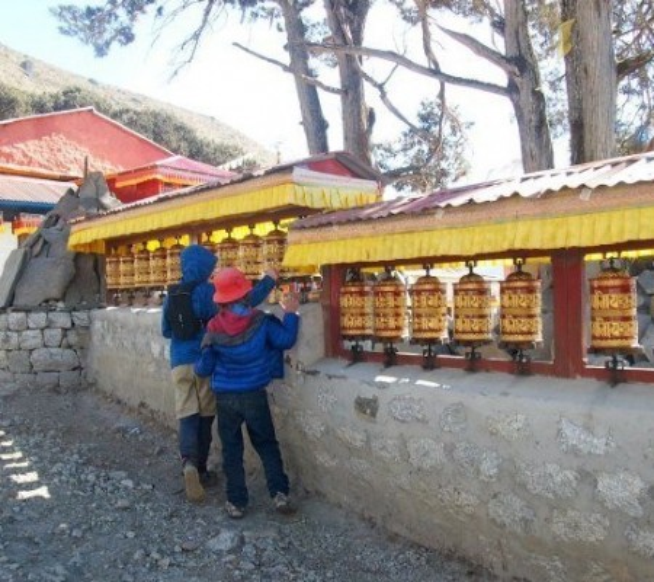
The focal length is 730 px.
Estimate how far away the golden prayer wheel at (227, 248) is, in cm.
568.4
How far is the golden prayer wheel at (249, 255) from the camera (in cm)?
545.7
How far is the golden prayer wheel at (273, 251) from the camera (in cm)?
528.5
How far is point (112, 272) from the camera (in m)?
7.98
